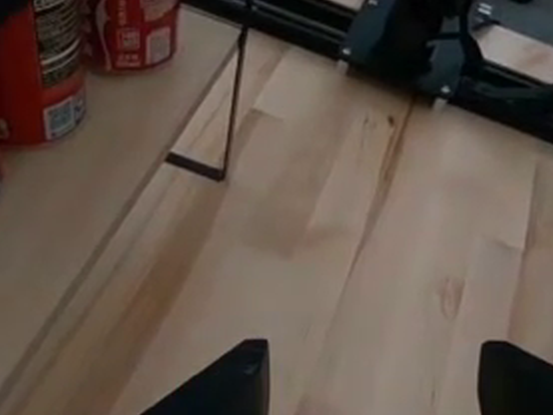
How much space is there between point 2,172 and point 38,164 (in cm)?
1.9

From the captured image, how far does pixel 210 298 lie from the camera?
47.6 cm

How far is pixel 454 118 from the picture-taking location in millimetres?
664

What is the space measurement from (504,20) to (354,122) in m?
2.089

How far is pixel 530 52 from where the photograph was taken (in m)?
0.765

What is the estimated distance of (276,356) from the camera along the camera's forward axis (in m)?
0.452

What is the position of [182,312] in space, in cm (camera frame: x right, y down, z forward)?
(-6.7, 7.6, 46.4)

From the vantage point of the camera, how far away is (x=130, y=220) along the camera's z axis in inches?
20.07

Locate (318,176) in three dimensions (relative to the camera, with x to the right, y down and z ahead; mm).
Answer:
(38, -27, 576)

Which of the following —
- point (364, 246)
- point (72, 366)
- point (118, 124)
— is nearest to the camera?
point (118, 124)

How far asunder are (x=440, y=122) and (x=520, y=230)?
0.144m

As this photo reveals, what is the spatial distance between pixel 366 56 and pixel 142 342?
1.238 feet

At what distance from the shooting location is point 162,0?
374mm

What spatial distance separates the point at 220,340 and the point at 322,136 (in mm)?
239

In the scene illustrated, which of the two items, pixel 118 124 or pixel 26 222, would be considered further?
pixel 118 124

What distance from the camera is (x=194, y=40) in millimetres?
429

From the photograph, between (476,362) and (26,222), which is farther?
(476,362)

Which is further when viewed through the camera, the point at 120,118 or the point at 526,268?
the point at 526,268

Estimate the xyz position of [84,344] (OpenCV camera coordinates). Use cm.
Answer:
(-12.8, 9.2, 43.6)

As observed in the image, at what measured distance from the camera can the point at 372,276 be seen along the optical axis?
512mm

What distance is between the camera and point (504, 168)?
62.7 cm

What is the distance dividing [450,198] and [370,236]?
9.9cm

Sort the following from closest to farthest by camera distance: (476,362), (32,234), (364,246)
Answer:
(32,234)
(476,362)
(364,246)
